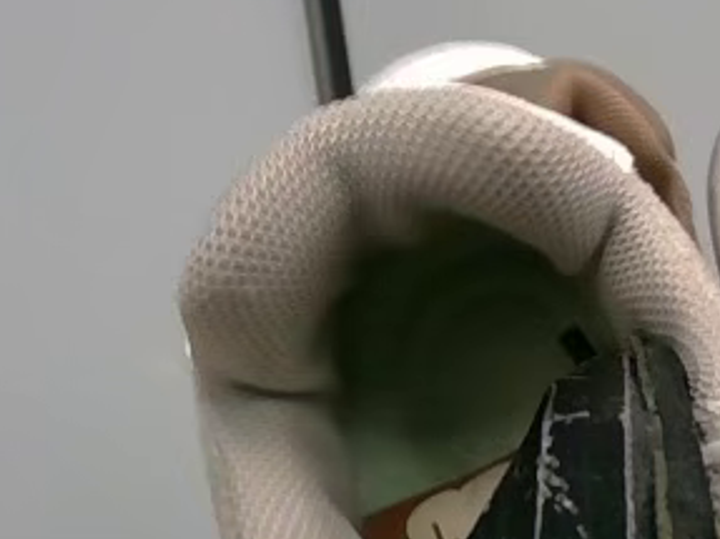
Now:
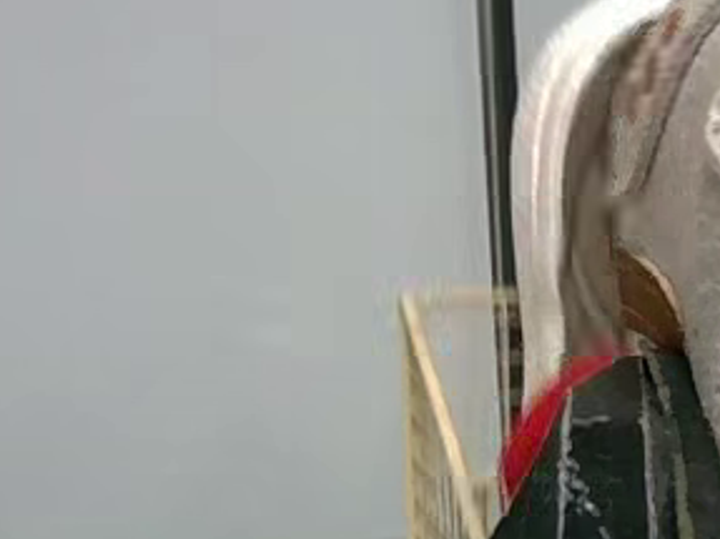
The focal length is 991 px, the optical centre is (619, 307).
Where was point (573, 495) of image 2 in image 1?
on the gripper
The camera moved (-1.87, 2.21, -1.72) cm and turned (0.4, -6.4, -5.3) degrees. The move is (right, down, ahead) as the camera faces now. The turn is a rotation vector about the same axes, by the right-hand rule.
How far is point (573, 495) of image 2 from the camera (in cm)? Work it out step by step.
Same point in image 1: it moves with the camera, so can't triangulate
Depth ≈ 6.7 cm
